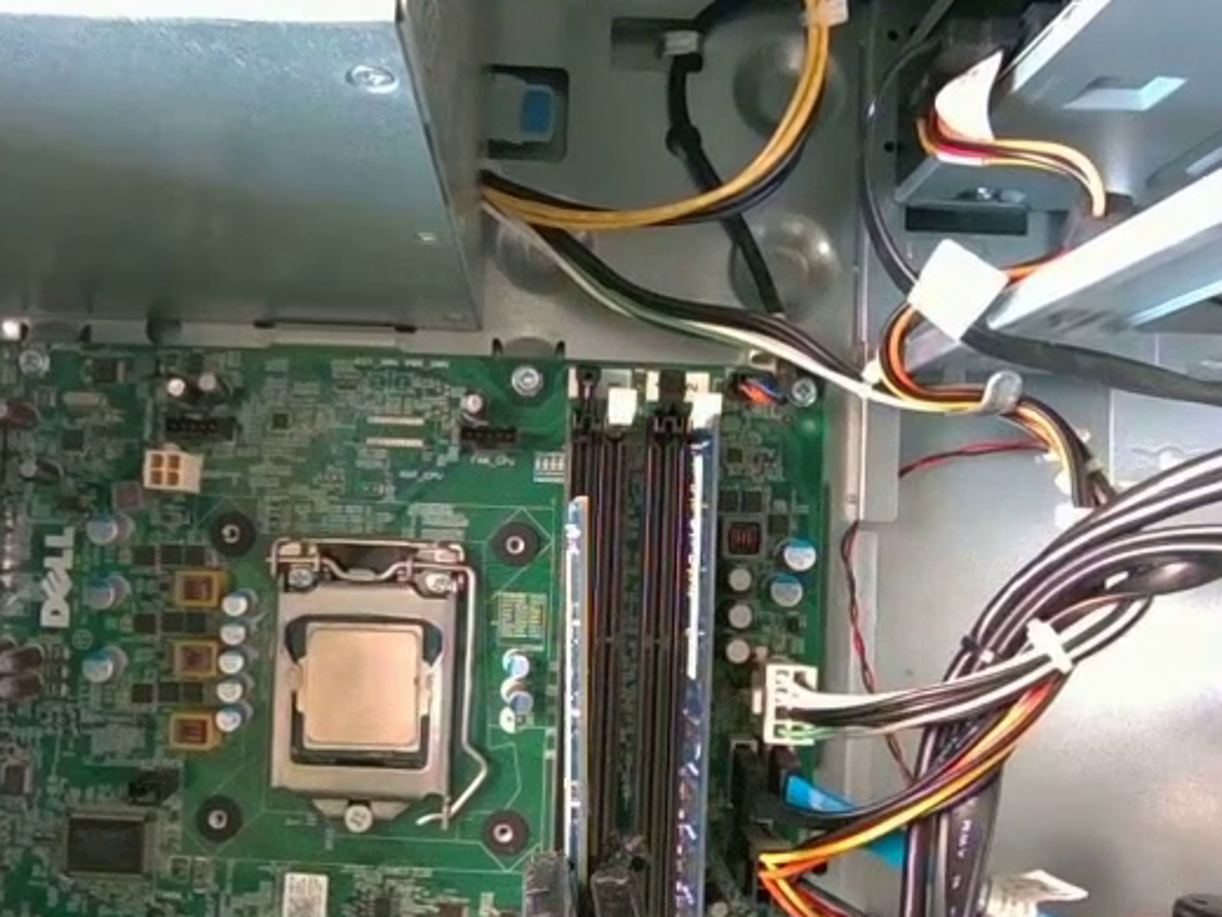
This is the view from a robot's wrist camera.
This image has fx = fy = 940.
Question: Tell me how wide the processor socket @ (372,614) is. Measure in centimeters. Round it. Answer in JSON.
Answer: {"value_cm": 5}

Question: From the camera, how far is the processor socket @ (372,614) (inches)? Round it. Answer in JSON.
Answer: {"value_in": 9}

